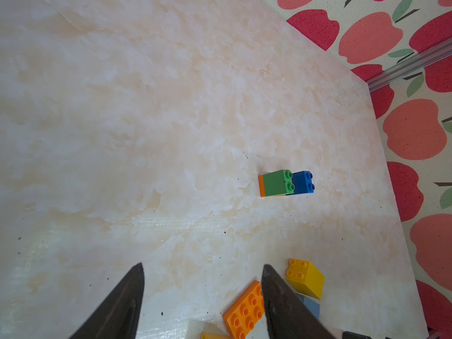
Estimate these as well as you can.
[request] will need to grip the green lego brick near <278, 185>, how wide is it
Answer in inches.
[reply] 1.5
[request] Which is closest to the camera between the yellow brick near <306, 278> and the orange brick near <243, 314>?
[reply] orange brick
